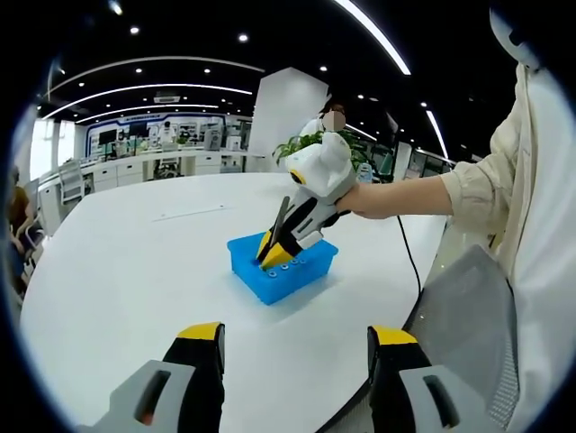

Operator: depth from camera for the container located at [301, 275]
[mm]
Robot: 287
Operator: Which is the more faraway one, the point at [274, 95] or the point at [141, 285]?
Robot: point at [274, 95]
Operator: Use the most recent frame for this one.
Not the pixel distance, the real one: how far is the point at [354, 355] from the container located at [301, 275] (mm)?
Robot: 143
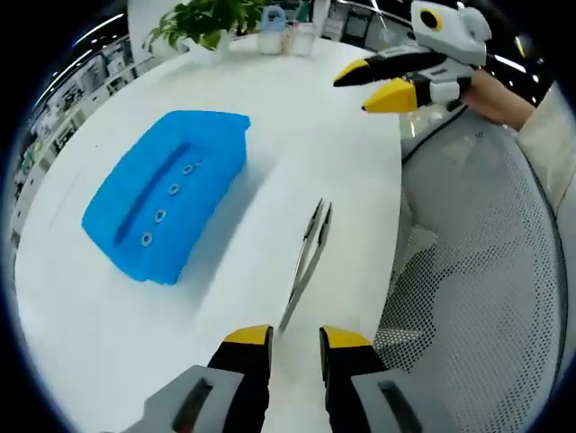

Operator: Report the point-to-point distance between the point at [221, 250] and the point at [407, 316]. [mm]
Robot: 205
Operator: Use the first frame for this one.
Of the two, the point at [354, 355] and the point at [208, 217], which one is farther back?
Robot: point at [208, 217]
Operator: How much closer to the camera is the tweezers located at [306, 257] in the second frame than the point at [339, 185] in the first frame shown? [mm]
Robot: 66
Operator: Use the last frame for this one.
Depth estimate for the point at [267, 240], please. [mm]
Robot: 159
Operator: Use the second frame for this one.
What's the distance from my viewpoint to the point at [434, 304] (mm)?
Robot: 153
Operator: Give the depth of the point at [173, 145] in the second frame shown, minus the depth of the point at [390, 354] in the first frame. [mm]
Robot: 106
